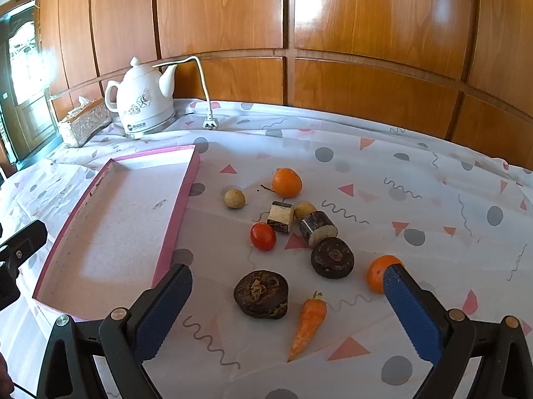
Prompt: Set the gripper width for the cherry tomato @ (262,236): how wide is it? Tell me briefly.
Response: 1.1 in wide.

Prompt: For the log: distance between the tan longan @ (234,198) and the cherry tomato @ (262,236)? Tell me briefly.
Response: Roughly 2.9 in.

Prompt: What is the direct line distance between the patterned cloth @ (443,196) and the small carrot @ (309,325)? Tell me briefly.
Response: Straight line: 11.1 in.

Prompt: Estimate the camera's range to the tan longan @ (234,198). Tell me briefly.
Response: Somewhere near 11.2 in.

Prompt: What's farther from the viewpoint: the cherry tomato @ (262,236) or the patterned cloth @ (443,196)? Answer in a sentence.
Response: The patterned cloth is more distant.

